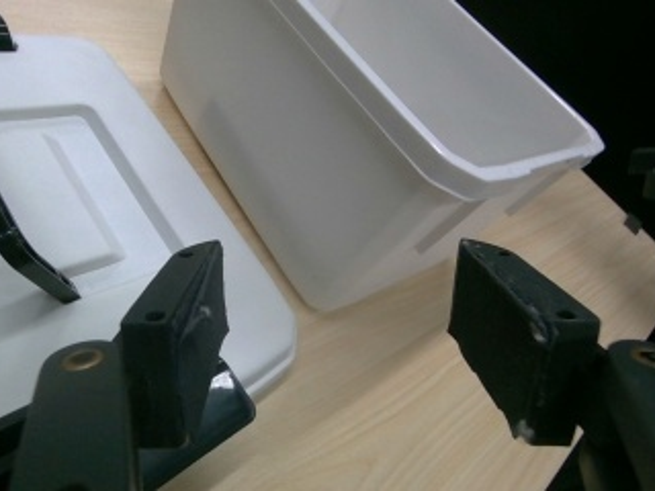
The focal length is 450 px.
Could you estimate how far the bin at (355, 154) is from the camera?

19.7 centimetres

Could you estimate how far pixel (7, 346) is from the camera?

14.8 centimetres

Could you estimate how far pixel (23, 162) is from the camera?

19.5 centimetres

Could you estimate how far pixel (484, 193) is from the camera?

17.4 centimetres

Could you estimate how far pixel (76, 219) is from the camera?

19.2 centimetres

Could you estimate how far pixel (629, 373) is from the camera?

6.6 centimetres

